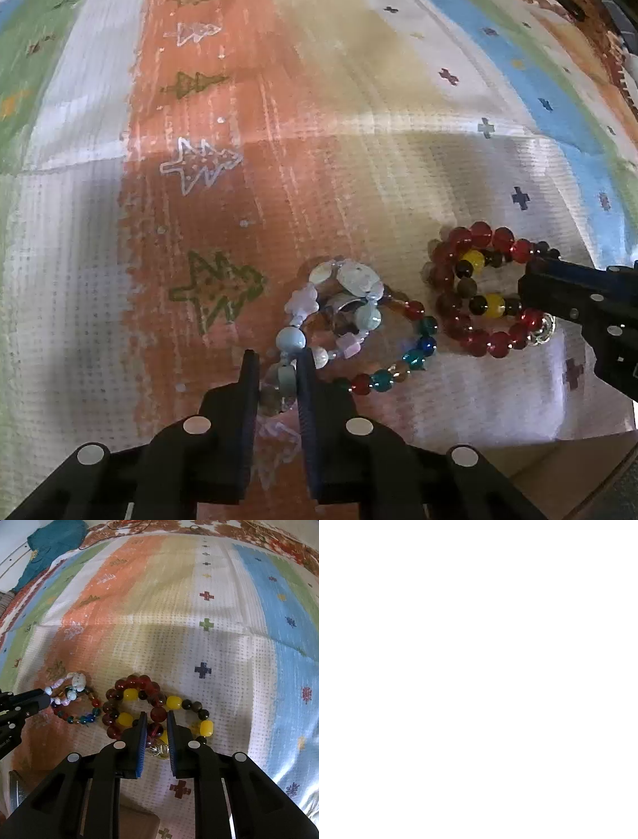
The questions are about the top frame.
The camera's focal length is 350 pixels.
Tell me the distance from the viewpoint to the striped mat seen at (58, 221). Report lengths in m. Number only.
0.13
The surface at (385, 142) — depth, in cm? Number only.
19
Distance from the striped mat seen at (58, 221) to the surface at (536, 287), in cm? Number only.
23
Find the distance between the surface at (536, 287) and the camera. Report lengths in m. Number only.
0.14
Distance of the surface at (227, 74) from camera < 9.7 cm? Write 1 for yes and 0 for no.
0
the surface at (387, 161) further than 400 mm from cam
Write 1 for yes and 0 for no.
0
